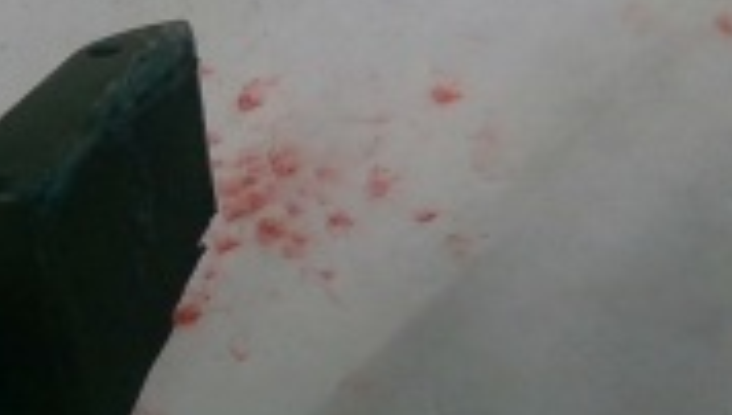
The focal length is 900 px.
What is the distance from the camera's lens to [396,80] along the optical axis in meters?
0.144

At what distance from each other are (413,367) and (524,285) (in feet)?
0.062

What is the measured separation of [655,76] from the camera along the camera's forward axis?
13.2 cm

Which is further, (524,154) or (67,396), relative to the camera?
(524,154)

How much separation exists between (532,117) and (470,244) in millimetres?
23

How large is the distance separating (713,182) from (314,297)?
0.194 feet

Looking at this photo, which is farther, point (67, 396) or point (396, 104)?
point (396, 104)

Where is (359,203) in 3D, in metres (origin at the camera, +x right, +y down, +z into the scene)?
(0.000, -0.001, 0.135)

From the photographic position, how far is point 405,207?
133 millimetres

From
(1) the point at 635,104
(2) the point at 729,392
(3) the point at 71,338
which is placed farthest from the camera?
(1) the point at 635,104

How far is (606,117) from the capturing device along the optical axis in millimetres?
131

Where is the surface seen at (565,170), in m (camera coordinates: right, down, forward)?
(0.030, -0.005, 0.129)

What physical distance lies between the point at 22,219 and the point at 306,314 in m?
0.060

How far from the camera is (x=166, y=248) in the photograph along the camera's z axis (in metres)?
0.098

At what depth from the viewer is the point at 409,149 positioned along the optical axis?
13.7 centimetres

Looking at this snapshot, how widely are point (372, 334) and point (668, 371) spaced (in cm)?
4.0

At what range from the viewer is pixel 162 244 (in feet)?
0.319

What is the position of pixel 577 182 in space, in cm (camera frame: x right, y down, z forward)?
(3.1, -0.4, 12.8)

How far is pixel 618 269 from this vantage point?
121mm

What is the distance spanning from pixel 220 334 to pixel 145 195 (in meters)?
0.043

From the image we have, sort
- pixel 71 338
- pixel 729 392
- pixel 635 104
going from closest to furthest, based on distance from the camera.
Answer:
1. pixel 71 338
2. pixel 729 392
3. pixel 635 104

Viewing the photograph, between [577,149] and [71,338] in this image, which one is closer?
[71,338]

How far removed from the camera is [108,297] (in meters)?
0.086
